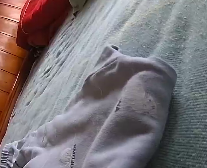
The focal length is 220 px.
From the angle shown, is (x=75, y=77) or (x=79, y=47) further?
(x=79, y=47)

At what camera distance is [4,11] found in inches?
56.06

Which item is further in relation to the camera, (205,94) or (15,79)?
(15,79)

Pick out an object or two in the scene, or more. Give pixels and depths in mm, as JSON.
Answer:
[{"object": "red pillow", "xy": [44, 14], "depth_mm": 943}]

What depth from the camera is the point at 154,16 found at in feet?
0.577

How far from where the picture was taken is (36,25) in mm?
1017

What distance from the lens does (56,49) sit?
0.656 m

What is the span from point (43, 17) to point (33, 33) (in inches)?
5.69

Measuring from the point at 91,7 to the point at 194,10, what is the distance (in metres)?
0.407

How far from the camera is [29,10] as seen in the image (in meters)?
1.050

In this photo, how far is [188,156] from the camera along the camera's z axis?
0.092 metres

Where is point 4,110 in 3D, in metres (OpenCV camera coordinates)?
(-0.567, 0.133, 1.188)

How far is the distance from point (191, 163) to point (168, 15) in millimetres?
109

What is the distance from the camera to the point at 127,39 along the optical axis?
20.4cm

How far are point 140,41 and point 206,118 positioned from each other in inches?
4.01

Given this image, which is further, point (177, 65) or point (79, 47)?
point (79, 47)

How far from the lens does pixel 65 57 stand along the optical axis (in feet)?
1.555

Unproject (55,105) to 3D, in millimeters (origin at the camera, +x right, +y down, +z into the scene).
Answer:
(-75, 33, 342)
